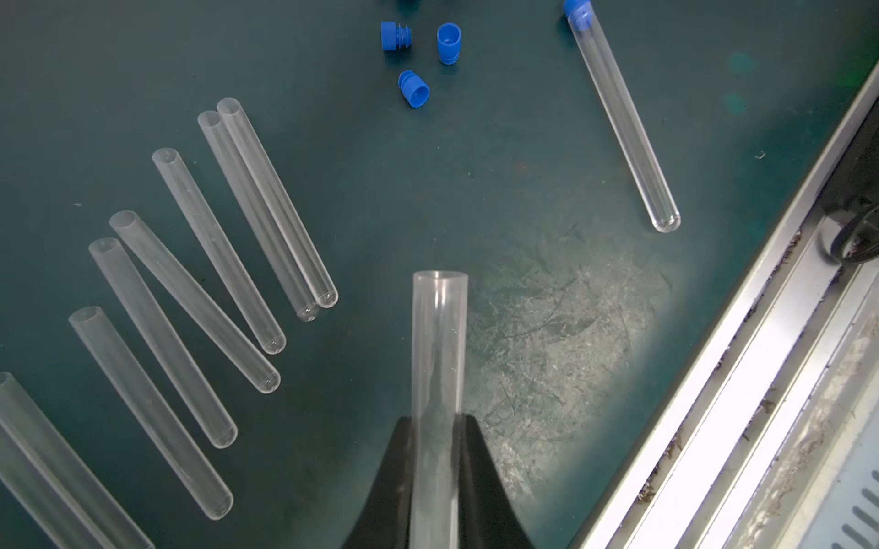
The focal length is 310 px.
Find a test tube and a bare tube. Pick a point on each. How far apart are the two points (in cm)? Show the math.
Test tube: at (257, 163), depth ≈ 20.8 cm
Bare tube: at (230, 161), depth ≈ 20.9 cm
Offset across the image ≈ 1.9 cm
Depth offset = 20.9 - 20.8 = 0.1 cm
Straight-line distance = sqrt(offset across the image^2 + depth offset^2) = sqrt(1.9^2 + 0.1^2) = 1.9 cm
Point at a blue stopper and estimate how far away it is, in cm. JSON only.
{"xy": [416, 92], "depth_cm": 20.6}
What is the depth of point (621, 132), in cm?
20.1
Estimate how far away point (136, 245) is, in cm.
20.4
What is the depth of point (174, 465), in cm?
18.5
